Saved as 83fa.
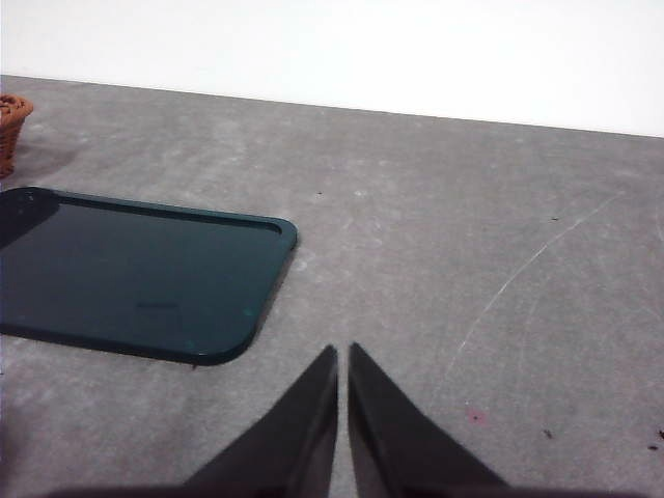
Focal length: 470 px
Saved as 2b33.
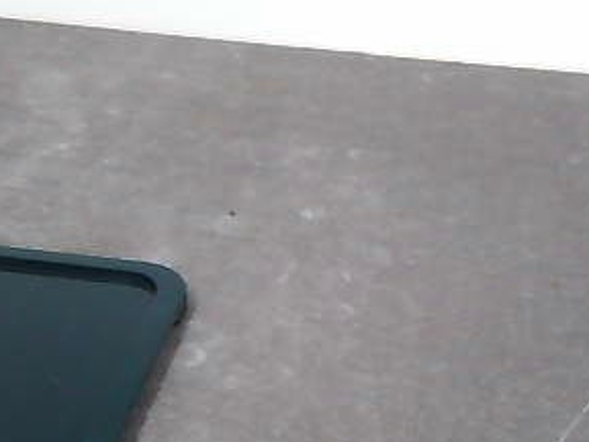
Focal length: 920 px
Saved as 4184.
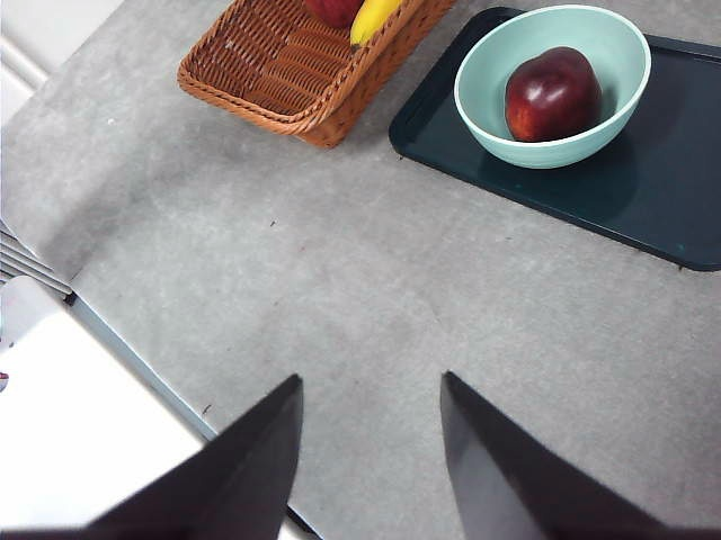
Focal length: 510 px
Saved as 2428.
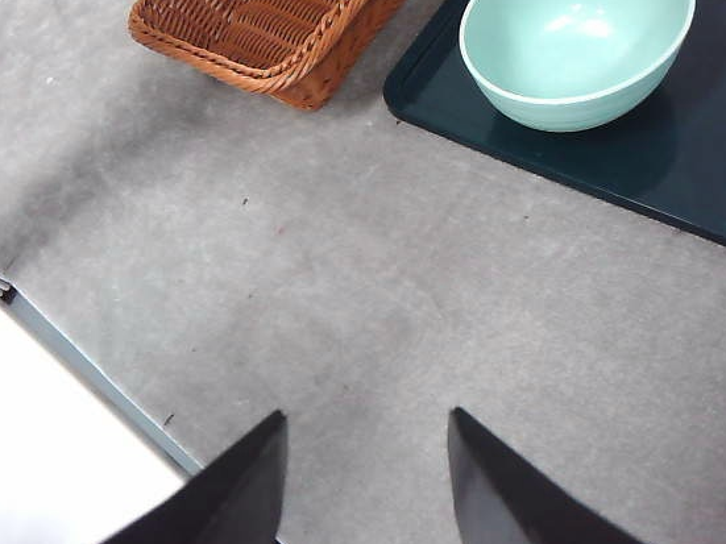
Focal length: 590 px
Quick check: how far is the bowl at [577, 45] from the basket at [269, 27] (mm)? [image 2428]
I'd say 245 mm.
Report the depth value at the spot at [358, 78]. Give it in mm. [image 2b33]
Looks like 666 mm.
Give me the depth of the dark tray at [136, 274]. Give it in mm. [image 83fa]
It's about 333 mm away.
